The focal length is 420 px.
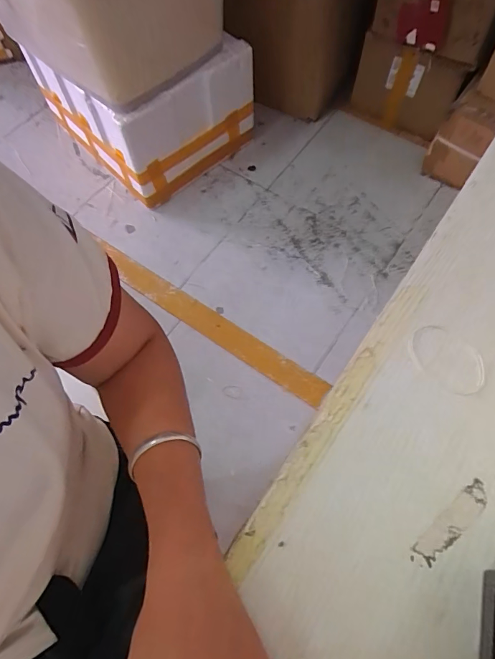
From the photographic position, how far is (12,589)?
0.292 m

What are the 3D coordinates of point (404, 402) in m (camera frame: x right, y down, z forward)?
(0.123, 0.057, 0.325)

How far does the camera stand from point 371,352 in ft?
1.120

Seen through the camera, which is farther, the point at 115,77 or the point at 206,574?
the point at 115,77

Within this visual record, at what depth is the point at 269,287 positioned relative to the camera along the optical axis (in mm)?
1201

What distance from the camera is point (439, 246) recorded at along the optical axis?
379 millimetres

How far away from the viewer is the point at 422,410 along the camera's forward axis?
32.1 cm

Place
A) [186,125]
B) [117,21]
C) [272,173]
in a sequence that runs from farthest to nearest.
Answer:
[272,173], [186,125], [117,21]

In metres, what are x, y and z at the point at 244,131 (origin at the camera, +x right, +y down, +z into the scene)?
(-0.011, -0.692, 1.453)

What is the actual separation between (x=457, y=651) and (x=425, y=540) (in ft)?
0.202

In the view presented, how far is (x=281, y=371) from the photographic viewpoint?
110.6 centimetres

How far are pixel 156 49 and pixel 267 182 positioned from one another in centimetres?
49.7

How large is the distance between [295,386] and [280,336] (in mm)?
146

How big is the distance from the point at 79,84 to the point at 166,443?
44.36 inches

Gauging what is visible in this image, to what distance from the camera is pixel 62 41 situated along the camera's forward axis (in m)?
0.941

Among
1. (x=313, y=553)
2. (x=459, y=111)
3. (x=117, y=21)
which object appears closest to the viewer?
(x=313, y=553)

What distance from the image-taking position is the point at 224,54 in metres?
1.159

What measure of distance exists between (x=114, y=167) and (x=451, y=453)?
1.337 meters

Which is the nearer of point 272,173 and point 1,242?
point 1,242

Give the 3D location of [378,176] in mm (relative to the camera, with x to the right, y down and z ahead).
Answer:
(434, -508, 1381)

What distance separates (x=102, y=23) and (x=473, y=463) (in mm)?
1101

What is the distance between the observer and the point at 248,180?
4.535 feet

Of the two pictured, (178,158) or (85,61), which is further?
(178,158)
